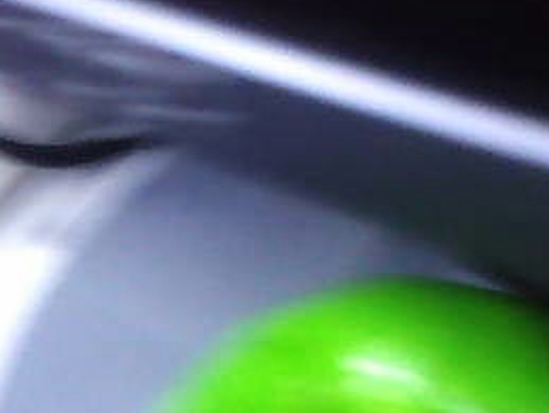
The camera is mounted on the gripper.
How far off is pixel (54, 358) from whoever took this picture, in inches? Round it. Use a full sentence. Pixel (54, 358) is at a depth of 9 inches.
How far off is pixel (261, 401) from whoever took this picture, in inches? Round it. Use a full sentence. Pixel (261, 401) is at a depth of 5 inches.
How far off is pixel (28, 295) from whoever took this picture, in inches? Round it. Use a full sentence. Pixel (28, 295) is at a depth of 10 inches.
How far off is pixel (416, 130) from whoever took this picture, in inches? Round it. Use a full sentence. Pixel (416, 130) is at a depth of 3 inches.
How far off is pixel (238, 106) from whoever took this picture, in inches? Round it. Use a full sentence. Pixel (238, 106) is at a depth of 3 inches.
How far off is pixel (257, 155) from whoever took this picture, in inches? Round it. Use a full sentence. Pixel (257, 155) is at a depth of 4 inches.
